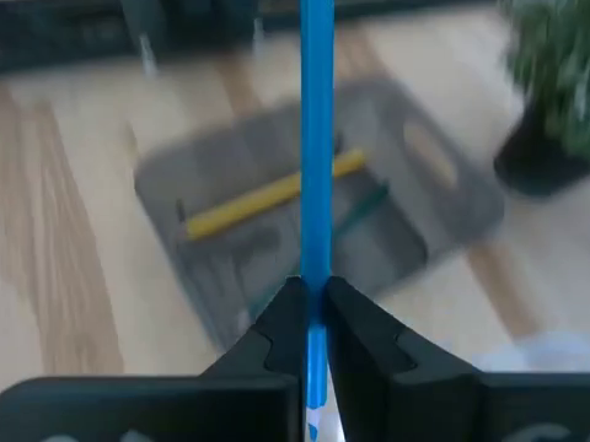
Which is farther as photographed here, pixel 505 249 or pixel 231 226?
pixel 505 249

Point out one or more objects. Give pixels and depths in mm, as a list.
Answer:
- blue pencil [315, 147]: 84 mm
- yellow pencil [273, 197]: 313 mm
- grey bin [435, 184]: 352 mm

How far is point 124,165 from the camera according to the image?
0.312 meters

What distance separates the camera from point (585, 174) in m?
0.320

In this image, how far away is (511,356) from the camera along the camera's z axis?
0.290 meters

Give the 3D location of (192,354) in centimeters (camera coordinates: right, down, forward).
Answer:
(-6.7, 8.7, 25.5)

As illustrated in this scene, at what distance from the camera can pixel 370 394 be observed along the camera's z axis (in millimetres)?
66

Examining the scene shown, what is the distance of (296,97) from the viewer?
1.220 feet

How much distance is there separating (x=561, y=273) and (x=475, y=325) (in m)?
0.096

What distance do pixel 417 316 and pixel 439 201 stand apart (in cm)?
10.5

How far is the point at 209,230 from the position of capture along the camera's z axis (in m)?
0.294

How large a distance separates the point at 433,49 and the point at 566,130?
0.746 feet

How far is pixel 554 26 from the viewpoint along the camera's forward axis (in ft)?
0.779

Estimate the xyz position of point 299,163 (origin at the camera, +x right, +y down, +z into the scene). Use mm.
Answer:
(3, -48, 337)

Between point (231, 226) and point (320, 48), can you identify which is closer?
point (320, 48)

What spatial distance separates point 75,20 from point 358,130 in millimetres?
277

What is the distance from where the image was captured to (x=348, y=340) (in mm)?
77

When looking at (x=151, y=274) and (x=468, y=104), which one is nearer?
(x=151, y=274)
